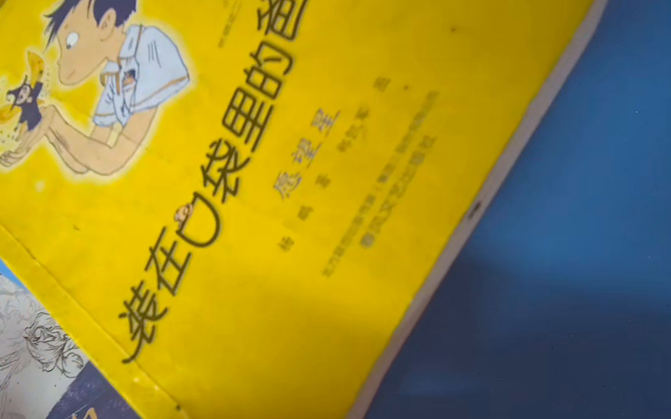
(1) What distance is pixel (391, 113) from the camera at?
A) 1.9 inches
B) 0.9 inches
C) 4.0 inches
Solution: C) 4.0 inches
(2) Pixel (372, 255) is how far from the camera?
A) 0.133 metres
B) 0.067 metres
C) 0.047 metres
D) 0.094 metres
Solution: D) 0.094 metres
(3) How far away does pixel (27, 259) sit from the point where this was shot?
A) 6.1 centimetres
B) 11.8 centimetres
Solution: B) 11.8 centimetres
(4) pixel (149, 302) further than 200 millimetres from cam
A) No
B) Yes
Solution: A) No
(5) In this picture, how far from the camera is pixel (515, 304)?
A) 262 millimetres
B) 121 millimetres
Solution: B) 121 millimetres
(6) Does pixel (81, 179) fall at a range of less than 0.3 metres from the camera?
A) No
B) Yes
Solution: B) Yes
